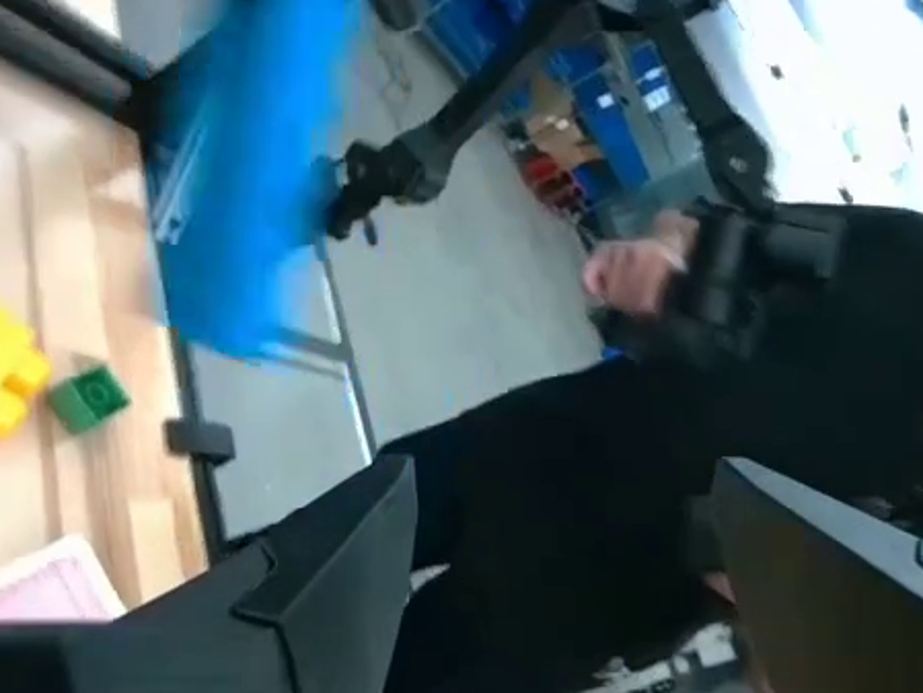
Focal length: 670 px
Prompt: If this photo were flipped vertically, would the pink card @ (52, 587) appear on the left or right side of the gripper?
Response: left

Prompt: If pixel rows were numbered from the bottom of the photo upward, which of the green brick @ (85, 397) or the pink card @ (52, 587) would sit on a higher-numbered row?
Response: the green brick

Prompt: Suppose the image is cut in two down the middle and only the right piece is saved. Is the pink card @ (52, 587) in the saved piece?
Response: no

